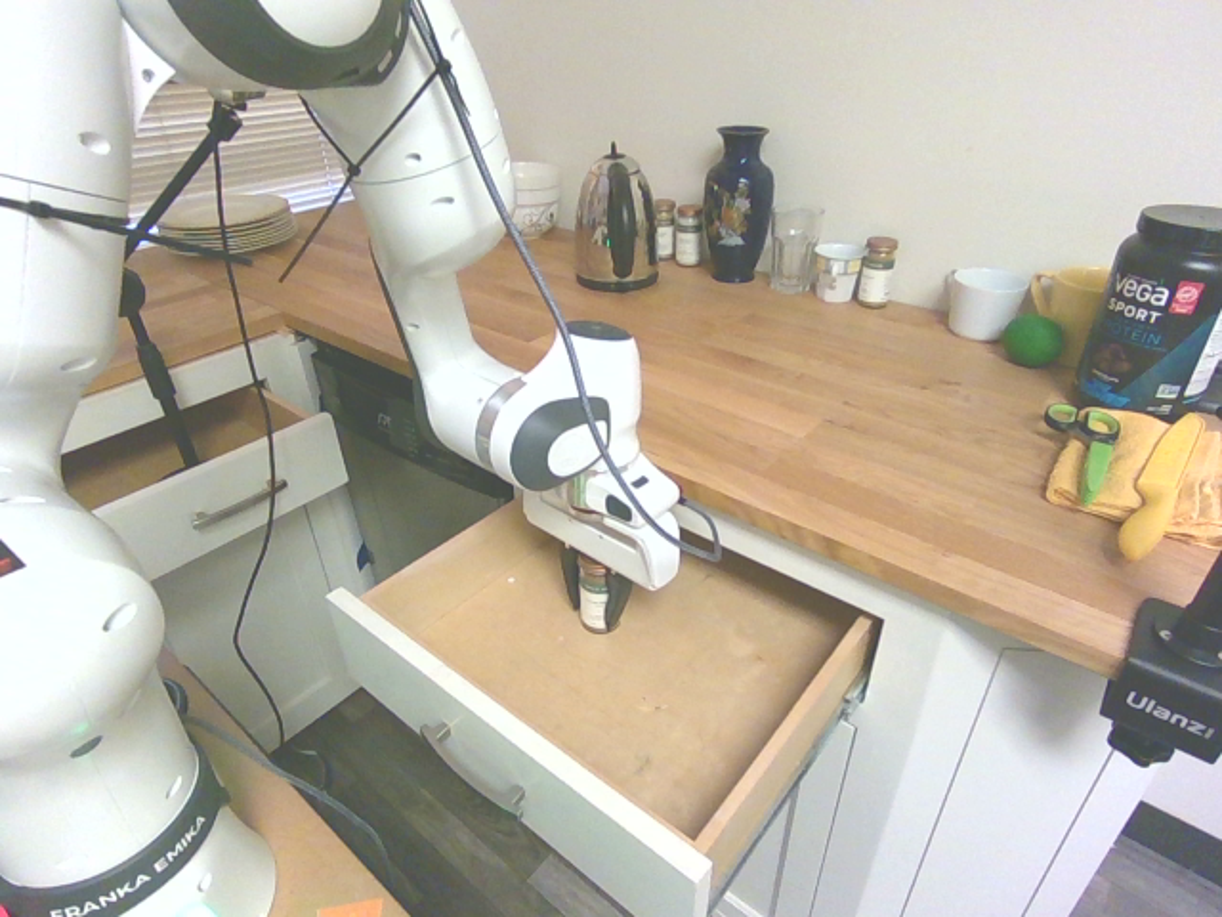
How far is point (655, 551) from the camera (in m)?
0.721
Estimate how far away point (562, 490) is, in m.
0.750
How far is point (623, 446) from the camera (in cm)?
72.1
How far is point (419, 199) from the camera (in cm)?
47.3
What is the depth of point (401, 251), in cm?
51.8
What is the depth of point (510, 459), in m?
0.629
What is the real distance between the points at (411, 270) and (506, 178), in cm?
10.0
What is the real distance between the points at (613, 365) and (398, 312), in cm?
19.1
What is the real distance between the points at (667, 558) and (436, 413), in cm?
26.2
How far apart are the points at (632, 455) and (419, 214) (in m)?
0.329
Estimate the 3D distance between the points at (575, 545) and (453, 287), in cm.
32.0
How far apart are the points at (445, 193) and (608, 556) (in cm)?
42.1
